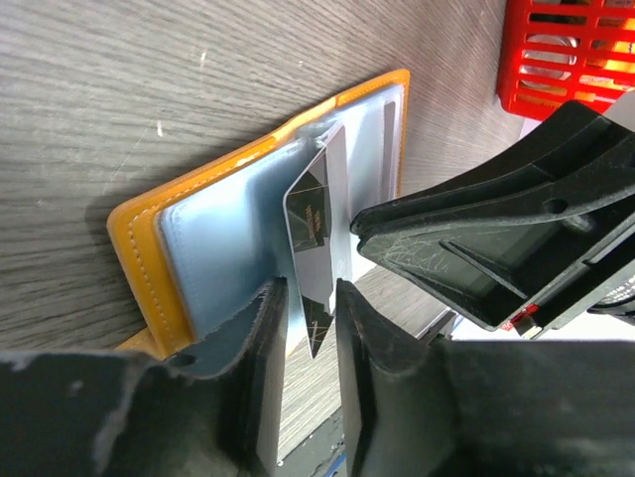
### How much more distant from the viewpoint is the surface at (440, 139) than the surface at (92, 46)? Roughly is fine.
0.21 m.

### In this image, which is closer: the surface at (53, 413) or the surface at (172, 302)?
The surface at (53, 413).

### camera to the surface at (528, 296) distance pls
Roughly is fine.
0.17 m.

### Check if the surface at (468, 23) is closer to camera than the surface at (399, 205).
No.

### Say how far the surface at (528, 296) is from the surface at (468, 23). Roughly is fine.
0.20 m.

